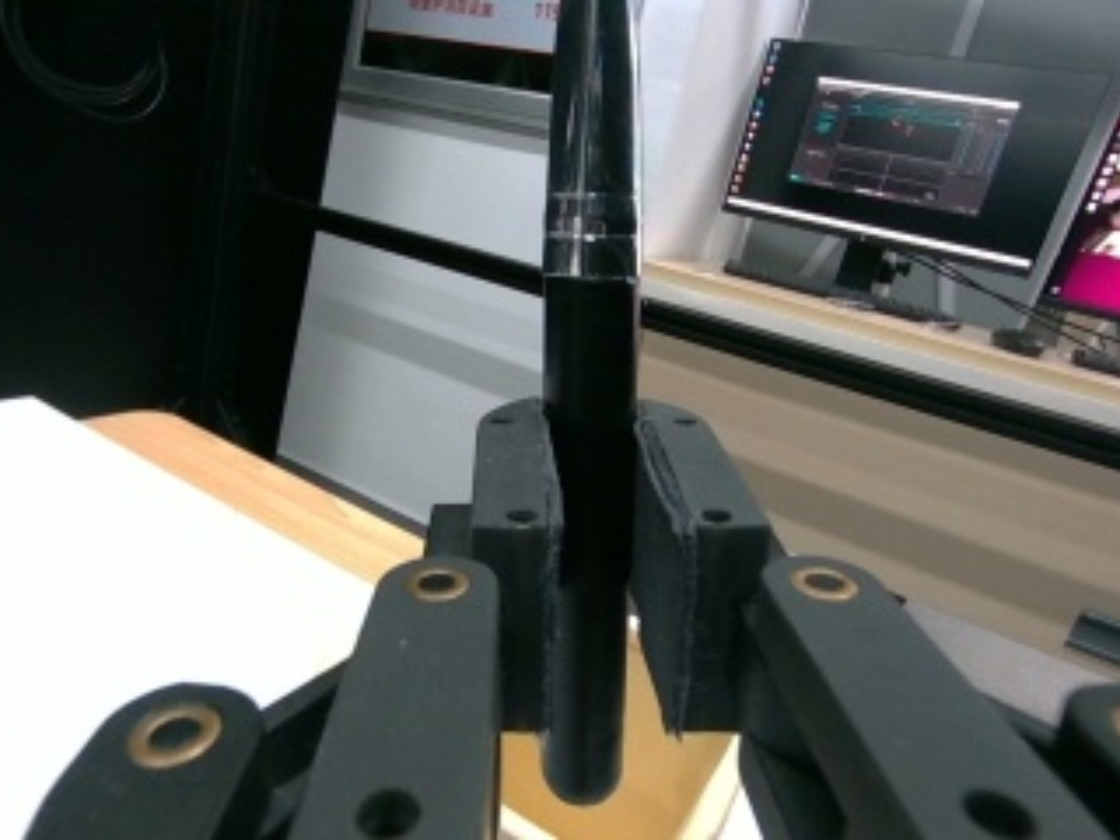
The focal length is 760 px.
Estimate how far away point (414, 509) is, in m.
1.665
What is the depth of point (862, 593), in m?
0.069
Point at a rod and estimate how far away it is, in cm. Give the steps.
Pixel: (589, 271)
Edges: (544, 402), (635, 402)
Span in the image = 635 - 544 = 91 px
True span: about 1.2 cm
Distance from the camera = focal length * true span / span in the image = 760 * 1.2 / 91 = 10.0 cm
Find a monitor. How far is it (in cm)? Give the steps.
Pixel: (908, 152)
Edges: (904, 248), (925, 57)
Span in the image = sqrt((925 - 904)^2 + (248 - 57)^2) = 192 px
True span: about 36.2 cm
Distance from the camera = focal length * true span / span in the image = 760 * 36.2 / 192 = 143.3 cm
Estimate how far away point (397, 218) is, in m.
1.508
